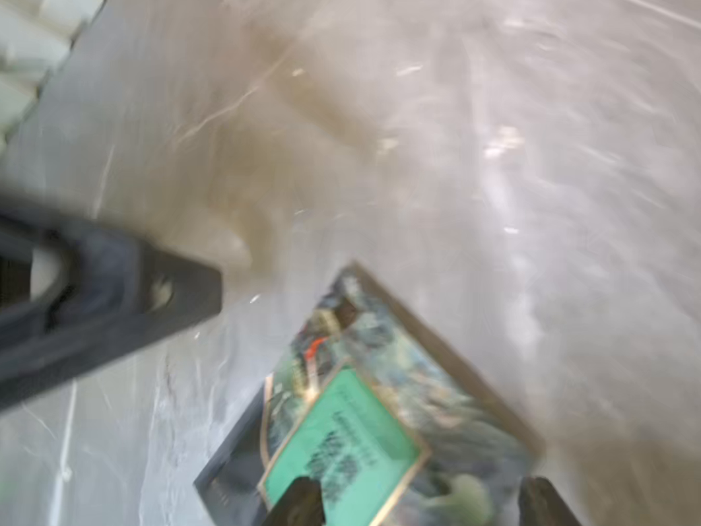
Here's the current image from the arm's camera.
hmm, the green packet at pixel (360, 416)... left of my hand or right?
left
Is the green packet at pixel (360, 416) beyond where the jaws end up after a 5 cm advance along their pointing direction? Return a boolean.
False
